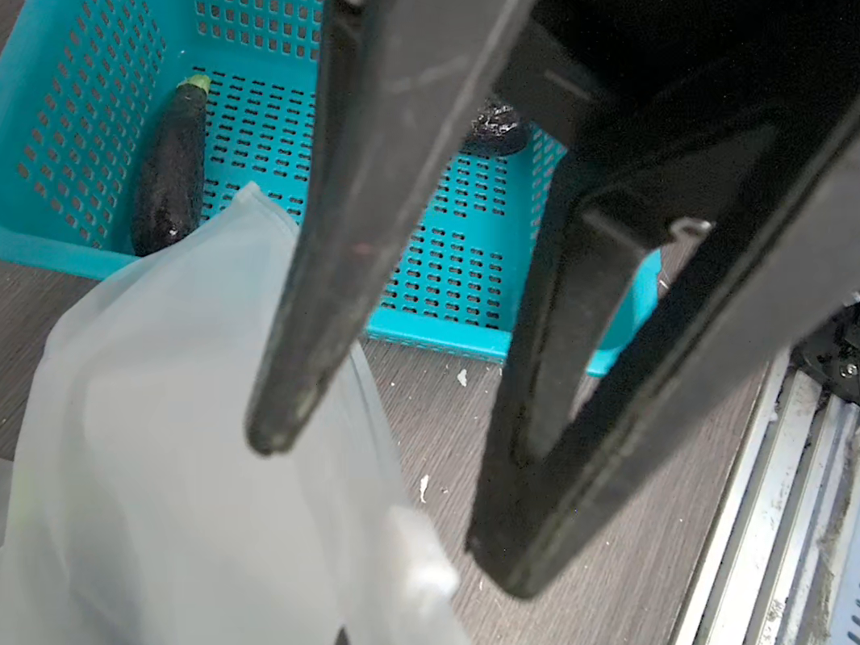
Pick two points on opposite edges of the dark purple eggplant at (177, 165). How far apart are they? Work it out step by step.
True size ≈ 3.6 cm
Endpoints: (143, 161), (202, 169)
Size in pixels = √((202 − 143)² + (169 − 161)²) = 60 px
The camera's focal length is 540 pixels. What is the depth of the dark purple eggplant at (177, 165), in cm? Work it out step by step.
Distance = focal length × true size ÷ size in pixels = 540 × 3.6 ÷ 60 = 32.4 cm
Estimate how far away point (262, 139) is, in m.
0.401
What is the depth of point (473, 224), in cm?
40.5
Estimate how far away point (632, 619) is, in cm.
33.7
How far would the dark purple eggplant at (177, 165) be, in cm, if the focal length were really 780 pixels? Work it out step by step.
Distance = focal length × true size ÷ size in pixels = 780 × 3.6 ÷ 60 = 46.8 cm
